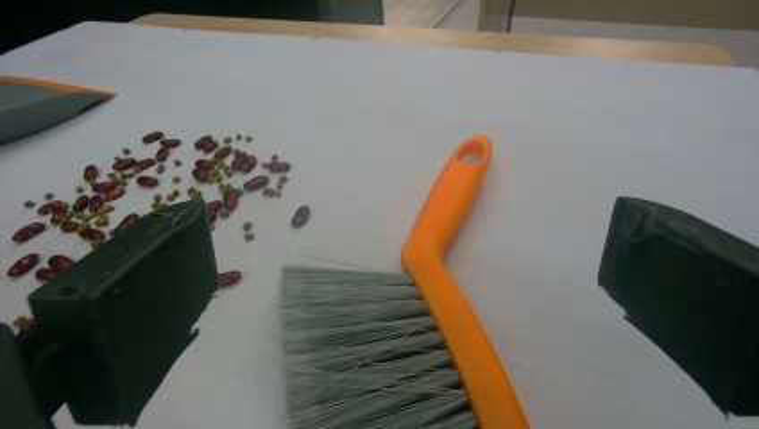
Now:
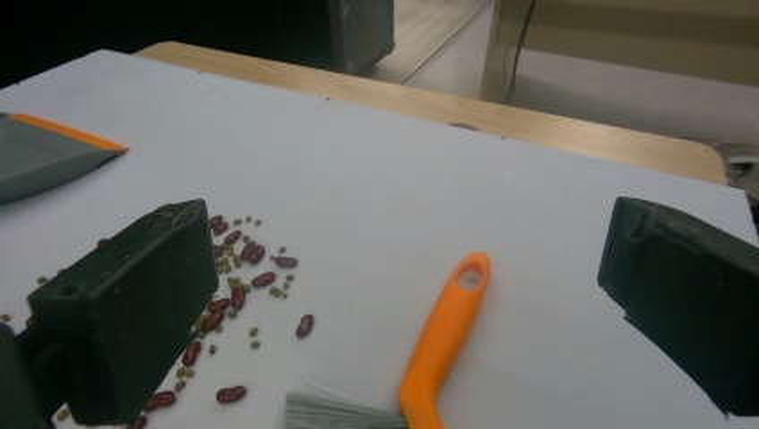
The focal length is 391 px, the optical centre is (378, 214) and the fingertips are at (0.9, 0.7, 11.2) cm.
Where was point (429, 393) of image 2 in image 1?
[434, 250]
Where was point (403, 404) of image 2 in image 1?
[407, 261]
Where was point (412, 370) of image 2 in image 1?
[415, 233]
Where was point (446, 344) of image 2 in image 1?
[450, 208]
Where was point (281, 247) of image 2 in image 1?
[273, 155]
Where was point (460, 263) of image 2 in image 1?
[461, 145]
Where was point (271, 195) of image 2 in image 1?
[261, 116]
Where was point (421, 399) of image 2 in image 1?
[426, 253]
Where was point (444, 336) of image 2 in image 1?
[448, 202]
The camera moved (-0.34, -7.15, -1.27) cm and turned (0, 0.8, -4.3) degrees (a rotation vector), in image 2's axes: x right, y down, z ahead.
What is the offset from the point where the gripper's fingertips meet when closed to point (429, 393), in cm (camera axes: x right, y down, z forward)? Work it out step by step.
Match in image 1: (434, 250)
Lens distortion: small
Corrected for the turn = (434, 250) rotated by (0, -0.8, 4.3) degrees = (426, 254)
Shift in y = 254 - 393 = -139 px
Pixels from centre = 254 - 214 = 40 px
Depth = (focal length * move down - pixels from centre * move ahead) / shift = (391 * (-7.15) - 40 * (-1.27)) / (-139) = (-2795.65 - (-50.8)) / (-139) = -2744.85 / (-139) = 19.7 cm
Right of the camera = (x - centre x) * depth / focal length = (429 - 378) * 19.7 / 391 = 2.6 cm
Down from the camera = (y - centre y) * depth / focal length = (393 - 214) * 19.7 / 391 = 9.0 cm
Offset = (right, down, depth) - fingertips = (2.6, 9.0, 19.7) - (0.9, 0.7, 11.2) = (1.7, 8.3, 8.5) cm
Would the fingertips close on that exact spot? no
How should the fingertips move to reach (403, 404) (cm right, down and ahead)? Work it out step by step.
Match in image 1: (407, 261)
Lens distortion: small
Corrected for the turn = (407, 261) rotated by (0, -0.8, 4.3) degrees = (398, 263)
Shift in y = 263 - 404 = -141 px
Pixels from centre = 263 - 214 = 49 px
Depth = (focal length * move down - pixels from centre * move ahead) / shift = (391 * (-7.15) - 49 * (-1.27)) / (-141) = (-2795.65 - (-62.23)) / (-141) = -2733.42 / (-141) = 19.4 cm
Right of the camera ~ 1.2 cm
Down from the camera ~ 9.6 cm
Offset = (right, down, depth) - fingertips = (1.2, 9.6, 19.4) - (0.9, 0.7, 11.2) = (0.3, 8.9, 8.2) cm
Would the fingertips close on that exact spot? no
